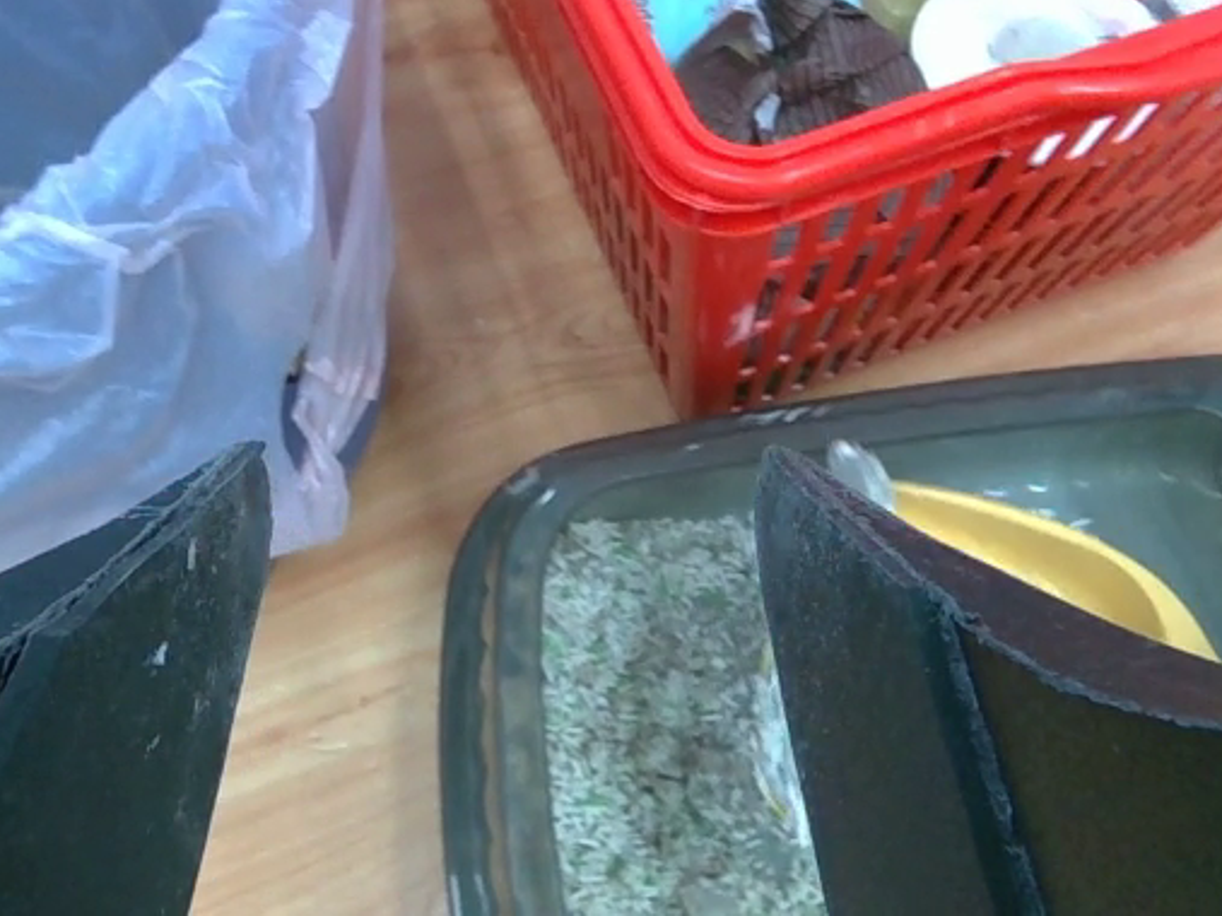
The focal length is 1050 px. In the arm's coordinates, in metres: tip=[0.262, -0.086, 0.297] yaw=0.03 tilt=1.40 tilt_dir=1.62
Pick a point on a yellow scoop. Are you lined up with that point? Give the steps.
Yellow scoop: at (1059, 560)
Where the gripper would land if it went straight down: (588, 752)
Gap right in the picture ≈ 0.139 m
Gap up in the picture ≈ 0.035 m
Picture right, in the arm's axes = (cos(yaw), sin(yaw)) = (cos(0.03), sin(0.03)) = (1.000, 0.030)
Picture up, in the arm's axes = (-sin(yaw), cos(yaw)) = (-0.030, 1.000)
Move = gap right × picture right + gap up × picture up = 0.139 × (1.000, 0.030) + 0.035 × (-0.030, 1.000) = (0.138, 0.039) m
Target = tip + move = (0.262, -0.086) + (0.138, 0.039) = (0.400, -0.047) m
Length of the move = √(0.138² + 0.039²) = 0.143 m
Lined up (within 0.02 m)? 0.143 ≥ 0.02, so no
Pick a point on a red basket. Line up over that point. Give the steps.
Red basket: at (811, 251)
Where the gripper would land if it went straight down: (588, 752)
Gap right in the picture ≈ 0.073 m
Gap up in the picture ≈ 0.113 m
Picture right, in the arm's axes = (cos(yaw), sin(yaw)) = (cos(0.03), sin(0.03)) = (1.000, 0.030)
Picture up, in the arm's axes = (-sin(yaw), cos(yaw)) = (-0.030, 1.000)
Move = gap right × picture right + gap up × picture up = 0.073 × (1.000, 0.030) + 0.113 × (-0.030, 1.000) = (0.070, 0.115) m
Target = tip + move = (0.262, -0.086) + (0.070, 0.115) = (0.332, 0.029) m
Length of the move = √(0.070² + 0.115²) = 0.135 m
Lined up before moving (within 0.02 m)? 0.135 ≥ 0.02, so no
